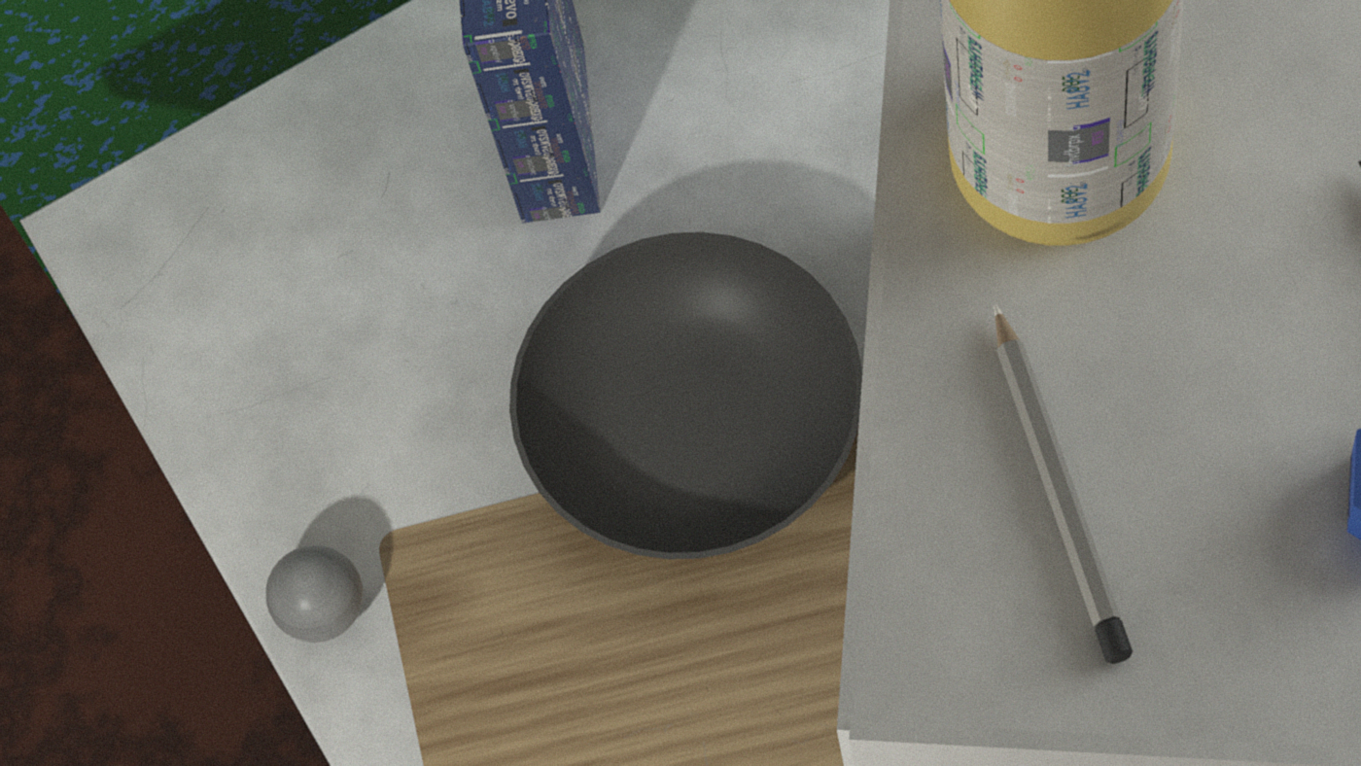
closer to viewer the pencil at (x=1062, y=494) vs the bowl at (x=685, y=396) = The pencil.
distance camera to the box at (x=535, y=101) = 1.46 m.
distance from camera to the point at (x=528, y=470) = 1.47 m.
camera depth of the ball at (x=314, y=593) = 1.46 m.
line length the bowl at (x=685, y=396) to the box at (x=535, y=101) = 0.16 m.
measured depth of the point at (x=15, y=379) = 2.32 m.
